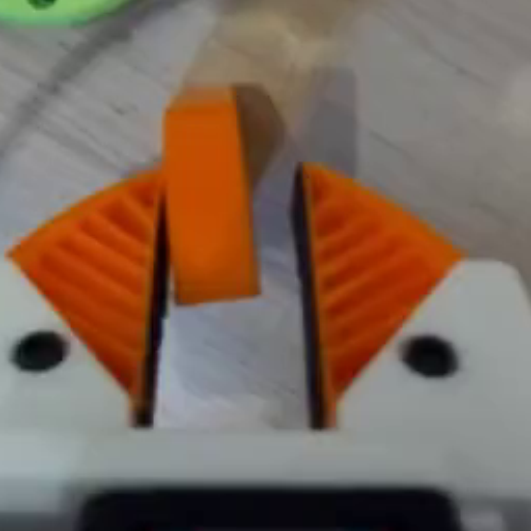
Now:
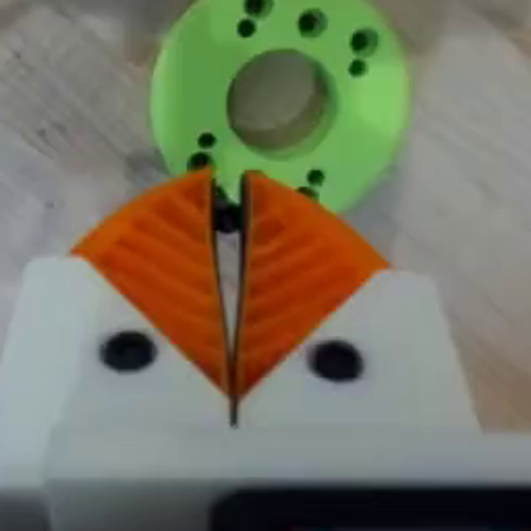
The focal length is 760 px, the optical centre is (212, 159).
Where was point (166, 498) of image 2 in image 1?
moved
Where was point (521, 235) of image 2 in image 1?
[394, 45]
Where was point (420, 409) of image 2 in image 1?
on the gripper
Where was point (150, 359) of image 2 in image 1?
on the gripper
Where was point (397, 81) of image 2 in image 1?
out of view
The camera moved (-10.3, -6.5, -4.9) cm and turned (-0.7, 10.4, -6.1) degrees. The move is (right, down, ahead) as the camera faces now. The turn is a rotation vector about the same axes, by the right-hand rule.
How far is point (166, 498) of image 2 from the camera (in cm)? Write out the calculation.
In image 1: it moved, so can't triangulate
Estimated depth: about 10.7 cm
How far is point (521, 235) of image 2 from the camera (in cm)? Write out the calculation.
In image 1: (394, 45)
Lens distortion: small
Corrected for the turn = (394, 45) rotated by (0.7, -10.4, 6.1) degrees = (264, 51)
Shift in x = 264 - 521 = -257 px
Pixels from centre = 264 - 212 = 52 px
Depth = (focal length * move right - pixels from centre * move ahead) / shift = (760 * (-10.3) - 52 * (-4.9)) / (-257) = (-7828 - (-254.8)) / (-257) = -7573.2 / (-257) = 29.5 cm
